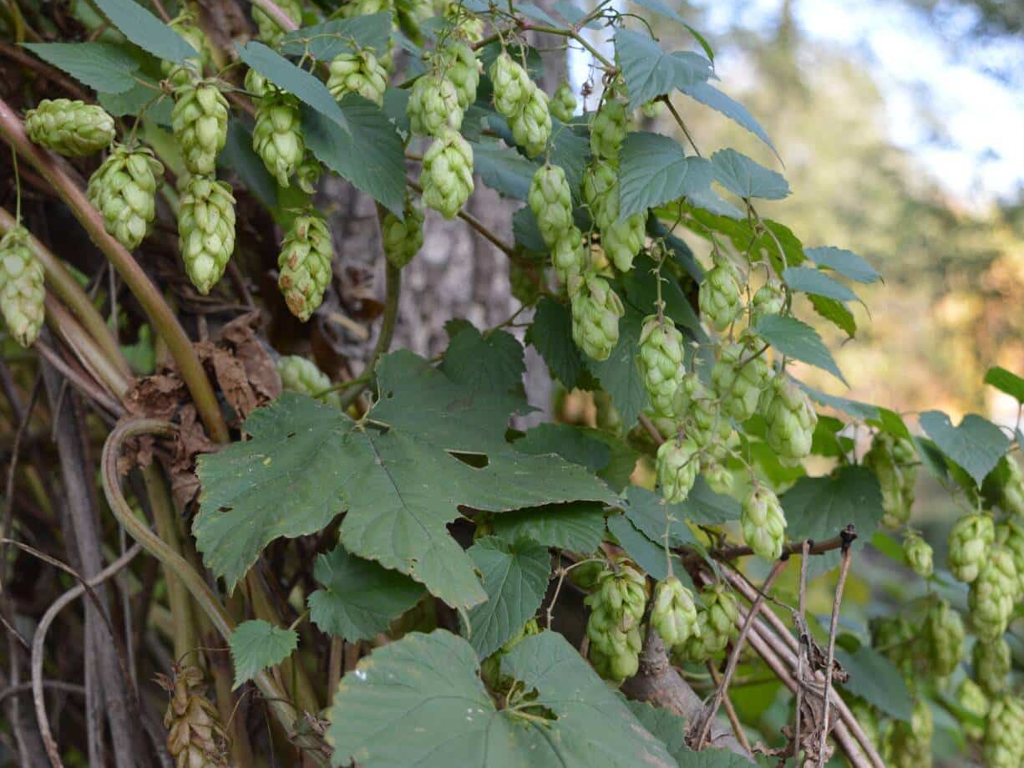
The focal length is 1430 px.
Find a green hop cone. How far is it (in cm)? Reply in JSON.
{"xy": [206, 230], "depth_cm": 47.1}
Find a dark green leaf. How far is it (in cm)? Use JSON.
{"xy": [506, 589], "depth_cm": 48.5}
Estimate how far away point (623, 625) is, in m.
0.491
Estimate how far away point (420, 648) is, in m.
0.439
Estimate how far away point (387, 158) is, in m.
0.503
